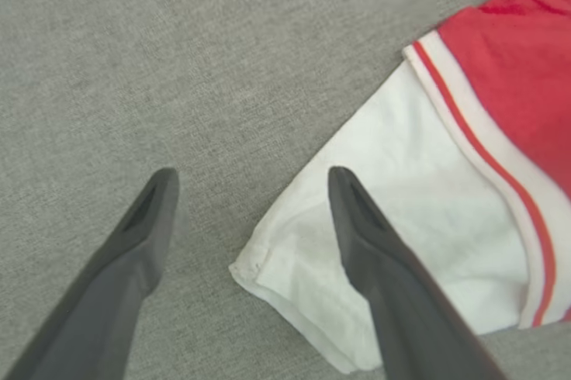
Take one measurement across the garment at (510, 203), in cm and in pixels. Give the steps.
Real size ≈ 13.4 cm
Endpoints: (464, 10), (539, 324)
Size in the image = √((539 - 464)² + (324 - 10)²) = 323 px
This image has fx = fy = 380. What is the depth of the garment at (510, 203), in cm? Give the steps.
Depth = focal length · real size / size in the image = 380 · 13.4 / 323 = 15.8 cm
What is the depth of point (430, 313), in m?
0.06
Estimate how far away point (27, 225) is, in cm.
17.7
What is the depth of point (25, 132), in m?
0.18
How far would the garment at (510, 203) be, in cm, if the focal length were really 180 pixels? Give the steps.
Depth = focal length · real size / size in the image = 180 · 13.4 / 323 = 7.5 cm
